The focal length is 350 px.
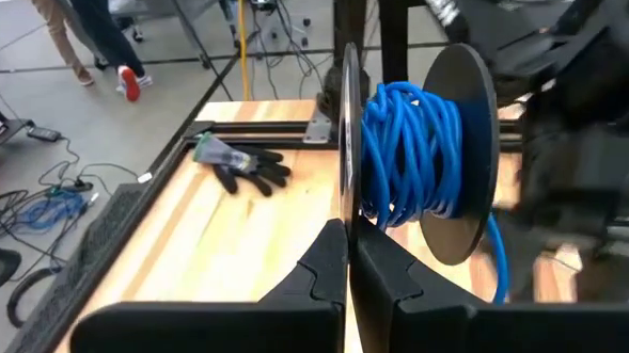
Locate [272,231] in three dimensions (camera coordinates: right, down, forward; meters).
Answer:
(-0.072, 0.096, 0.596)

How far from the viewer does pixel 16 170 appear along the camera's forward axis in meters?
2.212

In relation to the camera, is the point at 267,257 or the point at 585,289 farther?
the point at 267,257

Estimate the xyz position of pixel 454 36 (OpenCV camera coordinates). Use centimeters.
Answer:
(12.6, -12.6, 31.2)

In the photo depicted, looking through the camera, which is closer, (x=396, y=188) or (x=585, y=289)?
(x=396, y=188)

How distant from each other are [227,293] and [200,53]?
8.623 ft

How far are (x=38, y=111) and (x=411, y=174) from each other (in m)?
3.495

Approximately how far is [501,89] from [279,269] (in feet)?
1.311

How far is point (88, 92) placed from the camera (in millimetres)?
2846

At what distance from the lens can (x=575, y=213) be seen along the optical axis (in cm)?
22.1

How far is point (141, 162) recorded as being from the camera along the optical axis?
2050 mm

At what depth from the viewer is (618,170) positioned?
19.7cm

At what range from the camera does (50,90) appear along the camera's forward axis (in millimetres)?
2968

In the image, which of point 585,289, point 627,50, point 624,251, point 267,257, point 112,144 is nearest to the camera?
point 627,50

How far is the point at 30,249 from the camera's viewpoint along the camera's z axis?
5.602 feet

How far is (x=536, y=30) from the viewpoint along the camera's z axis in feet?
0.934

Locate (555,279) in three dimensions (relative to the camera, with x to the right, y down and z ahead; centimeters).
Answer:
(32.5, 13.9, 46.3)

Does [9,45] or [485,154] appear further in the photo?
[9,45]

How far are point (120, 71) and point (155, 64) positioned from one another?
1.815 feet

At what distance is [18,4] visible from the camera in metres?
4.757

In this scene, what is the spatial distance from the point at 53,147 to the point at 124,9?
1.377 metres

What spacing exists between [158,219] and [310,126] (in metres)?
0.357

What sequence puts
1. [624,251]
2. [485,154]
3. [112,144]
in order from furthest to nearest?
[112,144], [624,251], [485,154]
